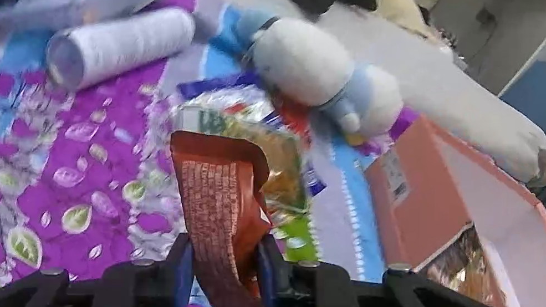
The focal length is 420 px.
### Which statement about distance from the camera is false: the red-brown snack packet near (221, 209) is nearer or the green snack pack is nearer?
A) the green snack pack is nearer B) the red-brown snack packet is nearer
A

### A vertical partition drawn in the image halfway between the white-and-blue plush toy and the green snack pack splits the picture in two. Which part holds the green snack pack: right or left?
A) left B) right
A

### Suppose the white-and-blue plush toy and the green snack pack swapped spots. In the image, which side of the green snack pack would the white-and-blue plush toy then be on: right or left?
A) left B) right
A

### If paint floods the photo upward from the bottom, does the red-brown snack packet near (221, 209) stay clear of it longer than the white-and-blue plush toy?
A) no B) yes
A

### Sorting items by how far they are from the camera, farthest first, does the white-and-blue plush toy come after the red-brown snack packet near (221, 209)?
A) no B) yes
A

